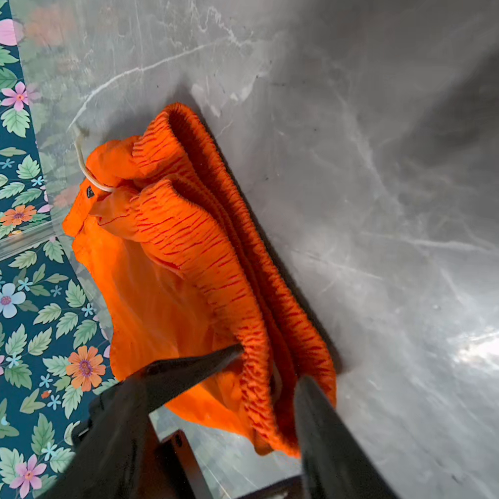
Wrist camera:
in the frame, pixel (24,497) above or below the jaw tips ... below
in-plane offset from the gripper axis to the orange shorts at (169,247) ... 2 cm left, 2 cm down
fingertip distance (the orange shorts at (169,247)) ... 11 cm
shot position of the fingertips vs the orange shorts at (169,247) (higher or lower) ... lower
